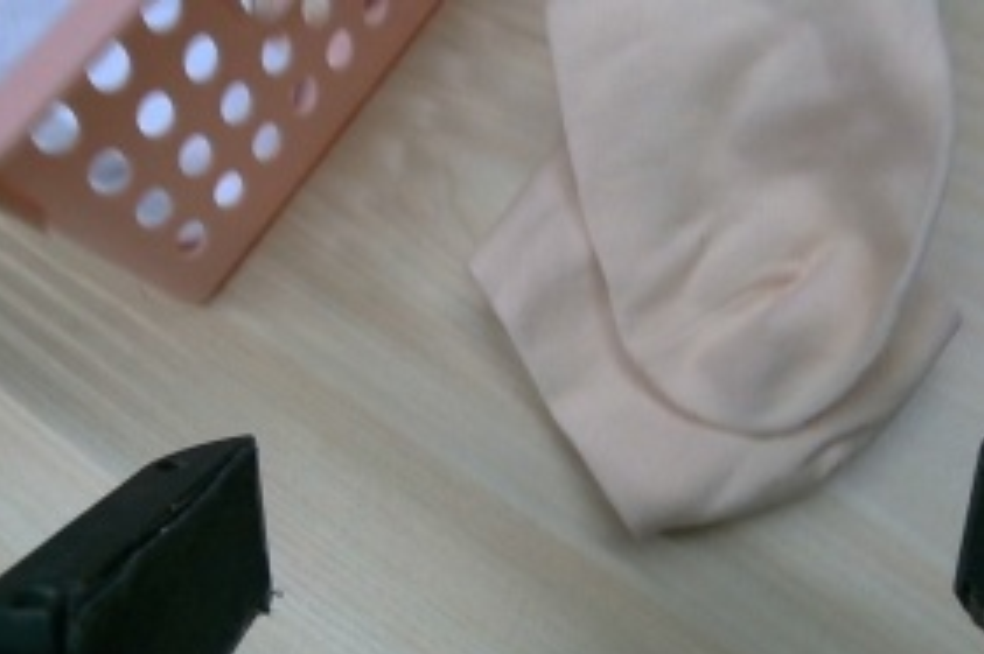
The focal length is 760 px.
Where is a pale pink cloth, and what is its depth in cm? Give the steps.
Pixel: (695, 267)
Opposite edges: (474, 267), (915, 267)
Size in pixels = 915 - 474 = 441 px
True size ≈ 10.5 cm
Distance = focal length × true size / size in pixels = 760 × 10.5 / 441 = 18.1 cm
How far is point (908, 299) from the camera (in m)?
0.177
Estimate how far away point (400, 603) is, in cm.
18.0
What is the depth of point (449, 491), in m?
0.184
